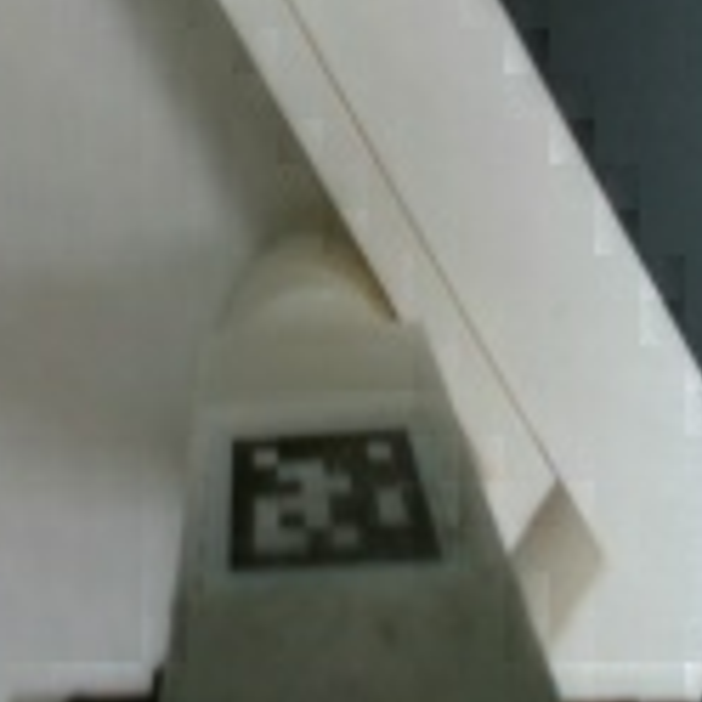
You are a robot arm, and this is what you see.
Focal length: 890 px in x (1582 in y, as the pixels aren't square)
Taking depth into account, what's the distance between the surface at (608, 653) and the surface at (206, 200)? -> roughly 8 cm
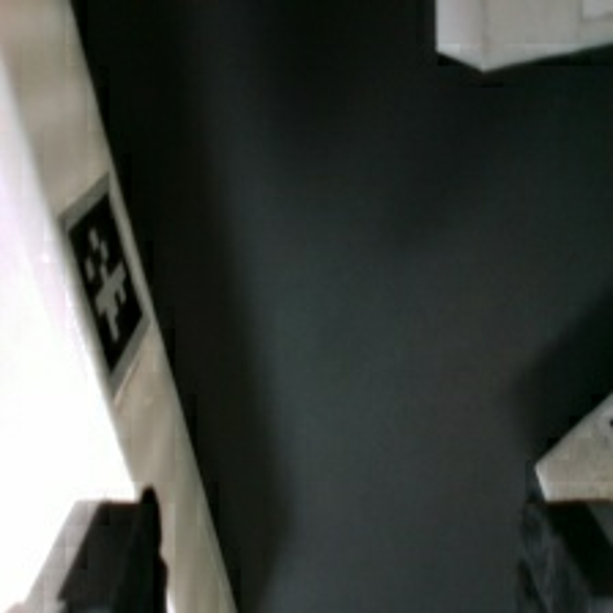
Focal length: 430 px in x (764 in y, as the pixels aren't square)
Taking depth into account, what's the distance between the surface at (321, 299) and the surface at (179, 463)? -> roughly 5 cm
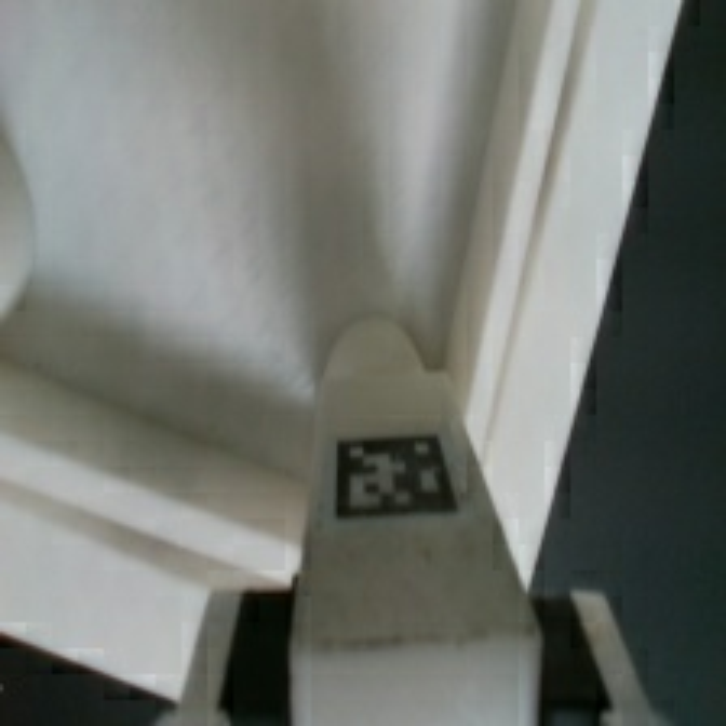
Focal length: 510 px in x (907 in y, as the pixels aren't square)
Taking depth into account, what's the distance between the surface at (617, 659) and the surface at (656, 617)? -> roughly 13 cm
